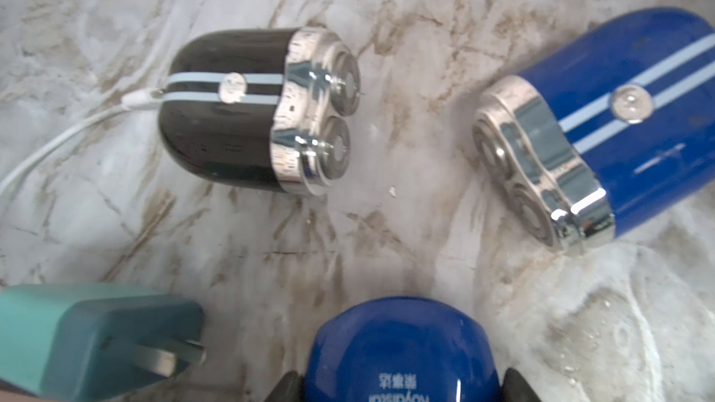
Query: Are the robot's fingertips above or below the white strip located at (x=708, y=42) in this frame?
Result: below
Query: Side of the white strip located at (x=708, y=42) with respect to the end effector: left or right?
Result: right
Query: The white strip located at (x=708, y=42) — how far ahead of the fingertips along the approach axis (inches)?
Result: 1.4 in
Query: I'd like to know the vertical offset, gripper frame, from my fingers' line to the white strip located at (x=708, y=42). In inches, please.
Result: up 3.4 in
